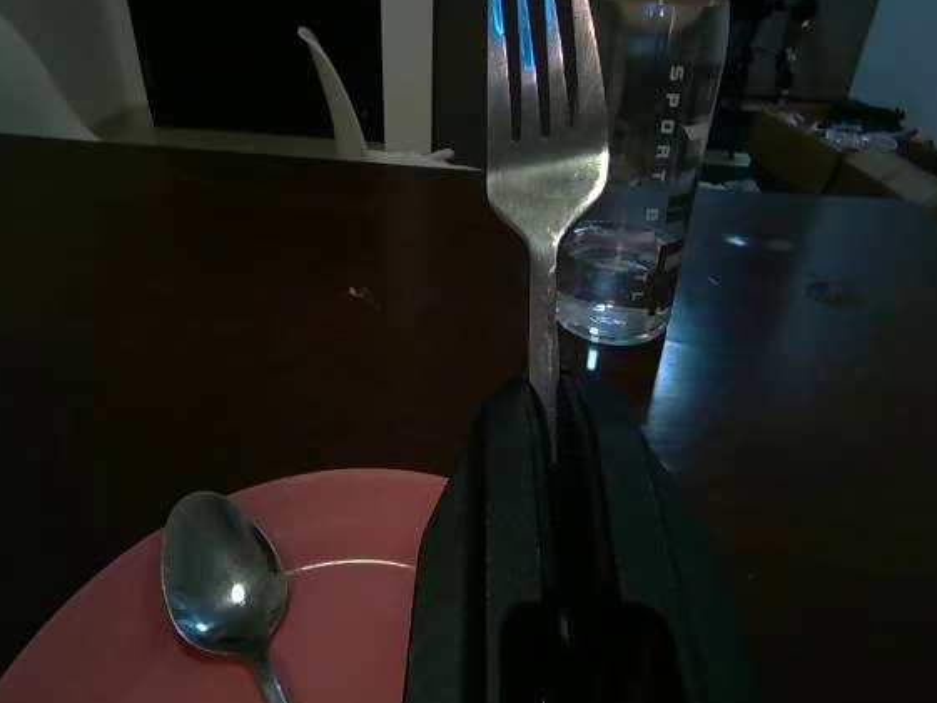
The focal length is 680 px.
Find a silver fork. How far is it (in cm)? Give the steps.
Pixel: (543, 179)
Opposite edges: (486, 188), (602, 188)
Size in pixels = 602 - 486 = 116 px
Real size ~ 2.1 cm
Distance from the camera = focal length * real size / size in pixels = 680 * 2.1 / 116 = 12.3 cm
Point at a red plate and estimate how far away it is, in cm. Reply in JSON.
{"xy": [109, 655], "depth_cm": 20.9}
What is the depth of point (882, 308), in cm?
42.9
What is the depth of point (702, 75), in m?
0.317
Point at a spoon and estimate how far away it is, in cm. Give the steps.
Pixel: (224, 580)
Opposite edges: (168, 605), (287, 601)
Size in pixels = sqrt((287 - 168)**2 + (605 - 601)**2) = 119 px
Real size ~ 3.7 cm
Distance from the camera = focal length * real size / size in pixels = 680 * 3.7 / 119 = 21.1 cm
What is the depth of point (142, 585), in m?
0.229
